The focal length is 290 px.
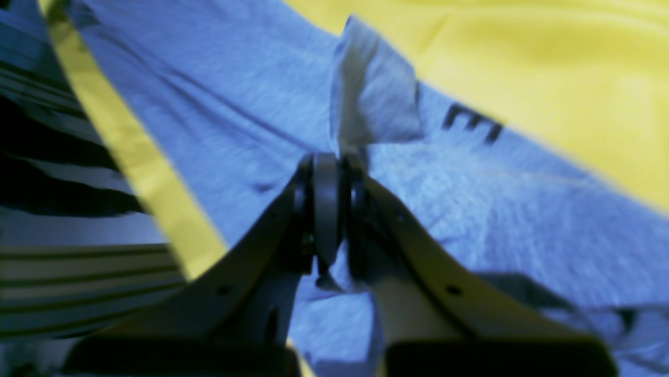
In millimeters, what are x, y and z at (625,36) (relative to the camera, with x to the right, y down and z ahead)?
(192, -101, 185)

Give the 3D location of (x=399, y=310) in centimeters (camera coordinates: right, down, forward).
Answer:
(1.7, 3.2, 7.5)

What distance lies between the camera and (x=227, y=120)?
0.796ft

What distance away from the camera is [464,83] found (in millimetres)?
212

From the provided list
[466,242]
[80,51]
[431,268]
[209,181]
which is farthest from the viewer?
[80,51]

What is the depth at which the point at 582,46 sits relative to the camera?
0.193 m

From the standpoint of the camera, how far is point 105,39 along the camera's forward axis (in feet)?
1.072

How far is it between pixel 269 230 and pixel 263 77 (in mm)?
197

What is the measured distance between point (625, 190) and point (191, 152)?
318mm

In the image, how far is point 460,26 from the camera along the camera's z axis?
0.217m

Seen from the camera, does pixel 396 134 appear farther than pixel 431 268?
Yes

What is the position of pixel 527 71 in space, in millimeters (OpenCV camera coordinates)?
(137, -84, 203)

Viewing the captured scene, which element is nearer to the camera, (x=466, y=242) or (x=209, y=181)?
(x=466, y=242)

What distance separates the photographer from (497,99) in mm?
206

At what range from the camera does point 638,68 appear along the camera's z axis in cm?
18.2

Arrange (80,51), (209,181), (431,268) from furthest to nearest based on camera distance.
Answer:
(80,51) → (209,181) → (431,268)

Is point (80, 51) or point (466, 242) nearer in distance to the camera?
point (466, 242)

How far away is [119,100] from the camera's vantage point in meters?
0.308

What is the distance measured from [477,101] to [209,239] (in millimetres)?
246

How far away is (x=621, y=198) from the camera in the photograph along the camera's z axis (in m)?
0.174

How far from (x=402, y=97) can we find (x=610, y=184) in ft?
0.466

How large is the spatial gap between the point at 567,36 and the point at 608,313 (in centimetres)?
17.9

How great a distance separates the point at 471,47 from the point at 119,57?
360 mm
